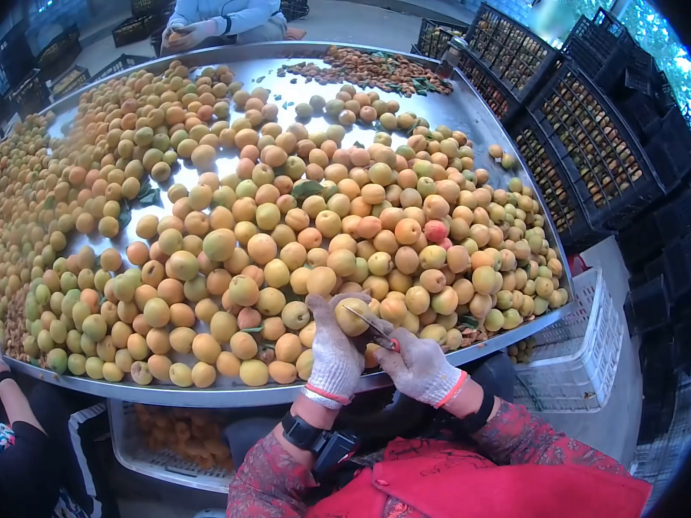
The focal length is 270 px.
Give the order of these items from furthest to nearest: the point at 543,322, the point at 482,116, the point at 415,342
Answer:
1. the point at 482,116
2. the point at 543,322
3. the point at 415,342

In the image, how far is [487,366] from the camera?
16.74 inches

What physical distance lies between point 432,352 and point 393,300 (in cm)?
11.8

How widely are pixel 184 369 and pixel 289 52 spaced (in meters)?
0.988

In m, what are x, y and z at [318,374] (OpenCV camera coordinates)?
(-0.032, 0.139, 0.298)

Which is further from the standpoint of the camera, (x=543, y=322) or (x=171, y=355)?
(x=543, y=322)

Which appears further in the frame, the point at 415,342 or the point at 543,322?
the point at 543,322

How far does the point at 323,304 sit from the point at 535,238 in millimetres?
580

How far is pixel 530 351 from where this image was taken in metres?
0.954

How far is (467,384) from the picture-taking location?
299mm

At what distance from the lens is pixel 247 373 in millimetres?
356

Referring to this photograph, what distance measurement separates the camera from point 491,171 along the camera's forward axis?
2.296 ft

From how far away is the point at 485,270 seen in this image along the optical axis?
0.422m

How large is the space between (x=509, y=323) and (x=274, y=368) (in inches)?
18.68

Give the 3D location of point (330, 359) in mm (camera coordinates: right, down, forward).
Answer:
(-17, 117, 294)

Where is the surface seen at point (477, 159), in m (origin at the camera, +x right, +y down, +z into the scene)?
(0.415, -0.308, 0.714)

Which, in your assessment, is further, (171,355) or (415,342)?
(171,355)

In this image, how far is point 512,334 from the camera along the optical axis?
45.4 cm

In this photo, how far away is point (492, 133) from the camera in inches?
30.90

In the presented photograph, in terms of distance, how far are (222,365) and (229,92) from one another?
0.712 meters

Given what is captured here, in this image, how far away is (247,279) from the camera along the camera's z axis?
1.210ft

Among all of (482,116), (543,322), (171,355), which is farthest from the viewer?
(482,116)

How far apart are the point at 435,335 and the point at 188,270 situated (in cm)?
41.4
